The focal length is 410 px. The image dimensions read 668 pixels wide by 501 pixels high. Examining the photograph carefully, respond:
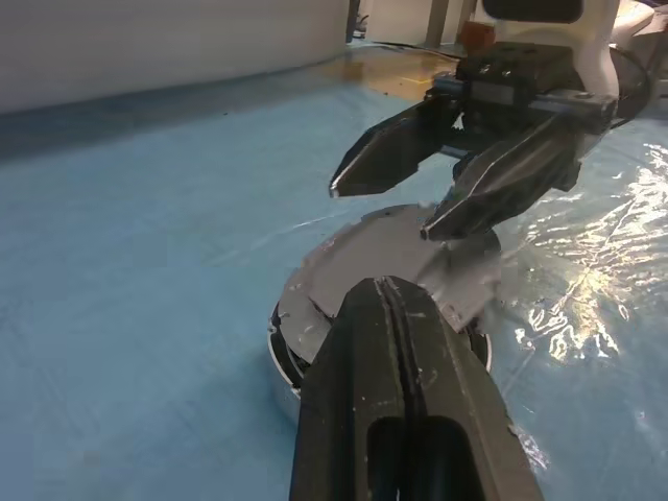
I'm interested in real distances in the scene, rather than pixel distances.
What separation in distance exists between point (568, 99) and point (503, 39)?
4.7 centimetres

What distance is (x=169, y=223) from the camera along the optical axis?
0.304 meters

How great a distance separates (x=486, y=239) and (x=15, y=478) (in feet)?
0.671

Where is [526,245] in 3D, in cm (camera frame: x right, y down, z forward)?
(14.1, -0.5, 30.1)

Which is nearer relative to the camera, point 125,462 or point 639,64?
point 125,462

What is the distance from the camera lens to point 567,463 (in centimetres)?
16.5

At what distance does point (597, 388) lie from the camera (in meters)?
0.197

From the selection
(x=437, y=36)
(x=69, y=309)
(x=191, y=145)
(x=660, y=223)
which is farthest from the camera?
(x=437, y=36)

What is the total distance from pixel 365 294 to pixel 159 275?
0.674 ft

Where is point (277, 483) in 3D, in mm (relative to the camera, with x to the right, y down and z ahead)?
(-22, 88, 154)

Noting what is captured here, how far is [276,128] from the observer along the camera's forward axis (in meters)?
0.489

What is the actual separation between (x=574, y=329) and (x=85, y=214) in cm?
34.4

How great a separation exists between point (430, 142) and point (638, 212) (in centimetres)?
26.6

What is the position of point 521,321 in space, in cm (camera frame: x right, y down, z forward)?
(10.6, 4.0, 23.3)

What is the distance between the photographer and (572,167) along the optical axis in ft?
0.532

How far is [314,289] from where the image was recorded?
0.162m

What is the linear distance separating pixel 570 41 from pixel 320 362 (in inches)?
6.75

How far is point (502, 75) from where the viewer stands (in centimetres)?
16.0

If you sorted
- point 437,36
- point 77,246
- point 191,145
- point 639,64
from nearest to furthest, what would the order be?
point 639,64, point 77,246, point 191,145, point 437,36

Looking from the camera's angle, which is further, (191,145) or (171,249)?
(191,145)

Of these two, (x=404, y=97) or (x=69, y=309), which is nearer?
(x=69, y=309)

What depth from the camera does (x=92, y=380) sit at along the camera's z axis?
0.188 metres

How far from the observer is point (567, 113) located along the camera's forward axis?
15.4cm
